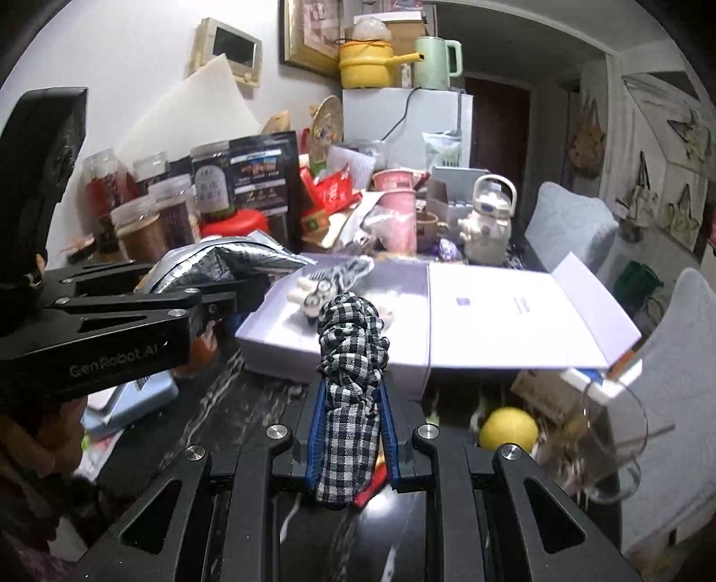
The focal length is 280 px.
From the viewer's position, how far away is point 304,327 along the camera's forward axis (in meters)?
0.398

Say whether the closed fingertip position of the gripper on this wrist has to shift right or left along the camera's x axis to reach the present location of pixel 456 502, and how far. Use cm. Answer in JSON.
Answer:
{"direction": "right", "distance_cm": 2.3}

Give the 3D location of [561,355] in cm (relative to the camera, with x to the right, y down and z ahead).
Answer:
(23.1, 5.5, 23.6)

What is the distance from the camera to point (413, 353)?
350mm

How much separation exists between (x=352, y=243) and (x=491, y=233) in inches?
11.14

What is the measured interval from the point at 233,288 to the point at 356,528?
216 millimetres

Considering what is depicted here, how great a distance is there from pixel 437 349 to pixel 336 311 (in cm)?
17.8

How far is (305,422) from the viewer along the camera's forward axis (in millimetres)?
83

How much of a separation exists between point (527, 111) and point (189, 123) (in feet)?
13.016

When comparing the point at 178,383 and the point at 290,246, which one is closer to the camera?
the point at 178,383

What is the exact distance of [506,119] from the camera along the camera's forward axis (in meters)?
2.613

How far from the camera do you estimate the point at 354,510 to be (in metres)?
0.196

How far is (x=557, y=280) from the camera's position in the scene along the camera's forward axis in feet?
1.178

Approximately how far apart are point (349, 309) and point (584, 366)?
27.7 cm

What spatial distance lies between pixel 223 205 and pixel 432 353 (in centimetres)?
33.5

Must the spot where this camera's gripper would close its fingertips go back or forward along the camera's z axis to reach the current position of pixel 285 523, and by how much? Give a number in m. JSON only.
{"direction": "forward", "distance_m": 0.053}

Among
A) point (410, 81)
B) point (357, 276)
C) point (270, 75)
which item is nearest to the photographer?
point (357, 276)

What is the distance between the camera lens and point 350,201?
528 mm

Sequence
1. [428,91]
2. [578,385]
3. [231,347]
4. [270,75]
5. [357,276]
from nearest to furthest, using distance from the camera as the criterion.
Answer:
[578,385] → [231,347] → [357,276] → [270,75] → [428,91]

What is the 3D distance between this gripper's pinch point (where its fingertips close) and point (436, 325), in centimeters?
20.2

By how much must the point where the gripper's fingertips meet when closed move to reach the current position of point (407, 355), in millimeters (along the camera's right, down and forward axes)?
(69, 28, 219)

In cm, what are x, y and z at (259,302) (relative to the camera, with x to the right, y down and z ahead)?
(-5.1, -0.1, 14.6)

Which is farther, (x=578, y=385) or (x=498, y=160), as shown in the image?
(x=498, y=160)

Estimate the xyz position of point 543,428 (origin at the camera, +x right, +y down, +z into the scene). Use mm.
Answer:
(224, 144, 242)

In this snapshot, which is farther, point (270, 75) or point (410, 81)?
point (410, 81)

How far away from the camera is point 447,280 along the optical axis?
15.17 inches

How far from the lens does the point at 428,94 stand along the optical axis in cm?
77.8
